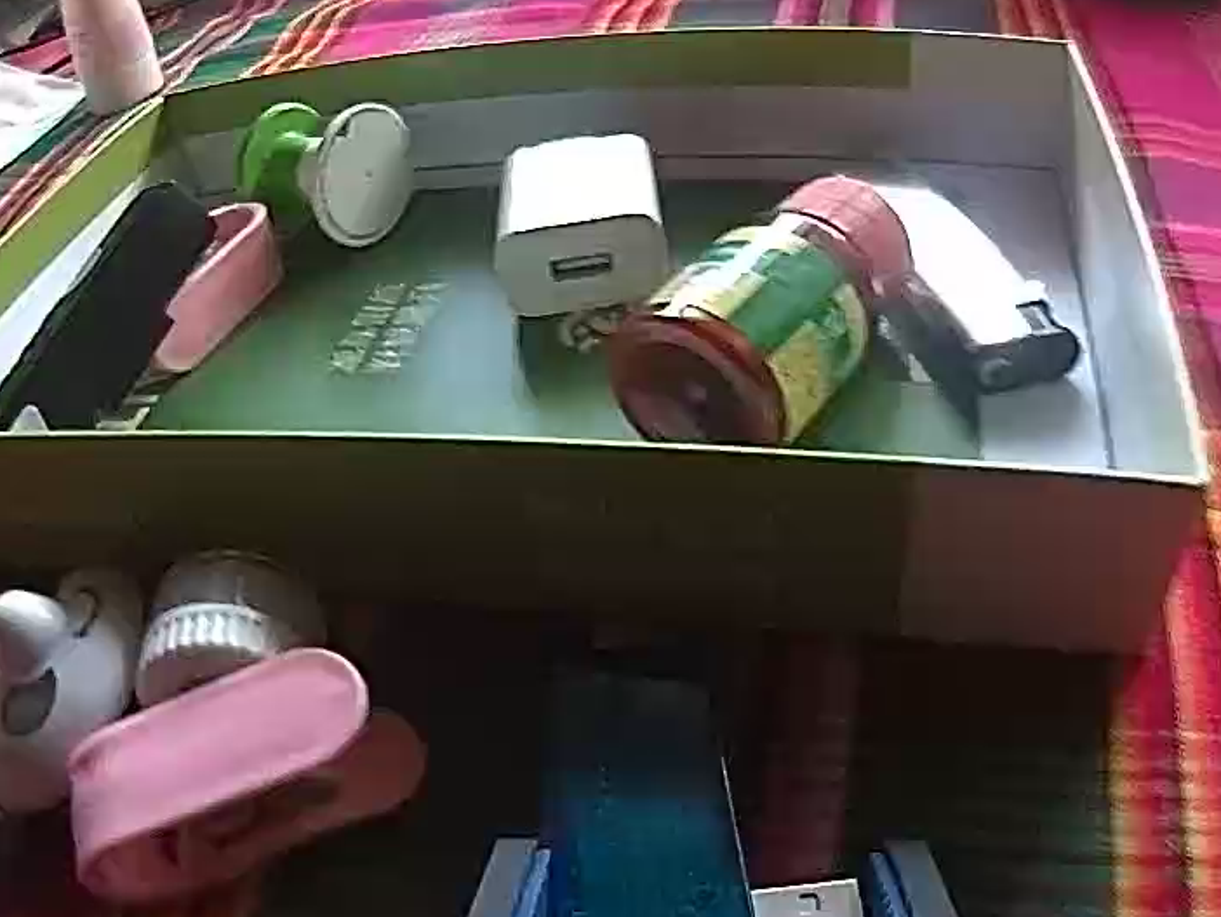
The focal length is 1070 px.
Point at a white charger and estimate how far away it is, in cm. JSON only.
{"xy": [578, 223], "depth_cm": 19.5}
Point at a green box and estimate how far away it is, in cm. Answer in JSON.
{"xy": [534, 498], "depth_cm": 14.0}
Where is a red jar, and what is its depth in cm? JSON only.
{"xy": [760, 324], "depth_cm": 15.4}
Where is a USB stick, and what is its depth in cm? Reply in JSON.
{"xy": [651, 881], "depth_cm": 11.5}
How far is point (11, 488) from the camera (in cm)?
15.7
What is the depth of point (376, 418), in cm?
19.4
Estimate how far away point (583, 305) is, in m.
0.208
